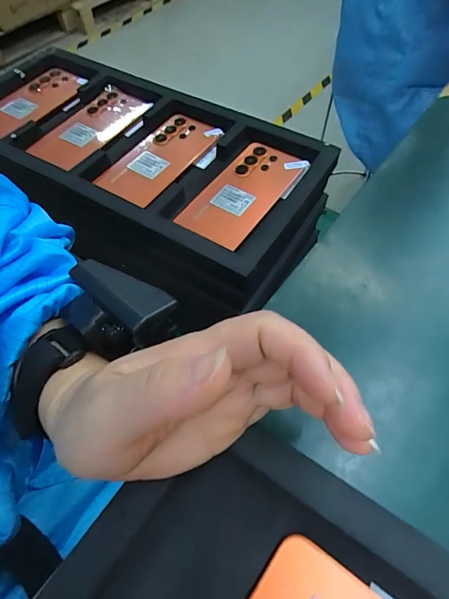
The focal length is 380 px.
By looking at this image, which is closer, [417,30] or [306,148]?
[306,148]

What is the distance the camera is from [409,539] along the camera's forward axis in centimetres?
17.2

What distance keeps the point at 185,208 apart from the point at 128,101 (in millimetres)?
239

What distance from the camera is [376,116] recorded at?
85.0cm

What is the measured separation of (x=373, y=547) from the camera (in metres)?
0.170

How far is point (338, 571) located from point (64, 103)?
2.073ft

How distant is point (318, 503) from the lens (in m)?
0.181

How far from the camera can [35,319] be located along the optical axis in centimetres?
19.5

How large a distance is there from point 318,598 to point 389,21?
3.069 feet

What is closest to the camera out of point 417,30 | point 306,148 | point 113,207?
point 113,207

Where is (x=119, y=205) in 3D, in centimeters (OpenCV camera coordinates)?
(-11.4, -10.2, 40.6)

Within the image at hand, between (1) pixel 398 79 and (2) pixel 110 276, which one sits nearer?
(2) pixel 110 276

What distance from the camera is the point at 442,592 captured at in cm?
16.1

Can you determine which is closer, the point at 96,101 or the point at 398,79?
the point at 96,101

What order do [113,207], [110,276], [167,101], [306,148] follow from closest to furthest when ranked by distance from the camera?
[110,276] → [113,207] → [306,148] → [167,101]

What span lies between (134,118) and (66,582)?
514mm

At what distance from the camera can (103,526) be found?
0.185m

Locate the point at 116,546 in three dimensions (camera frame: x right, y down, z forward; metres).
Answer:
(-0.053, 0.120, 0.183)

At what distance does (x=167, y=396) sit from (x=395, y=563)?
0.137 m

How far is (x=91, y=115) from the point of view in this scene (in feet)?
1.686

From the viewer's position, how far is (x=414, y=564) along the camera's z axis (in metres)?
0.166

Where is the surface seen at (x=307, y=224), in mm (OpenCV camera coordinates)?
(108, -96, 485)

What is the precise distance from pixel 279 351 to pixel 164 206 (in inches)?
11.79
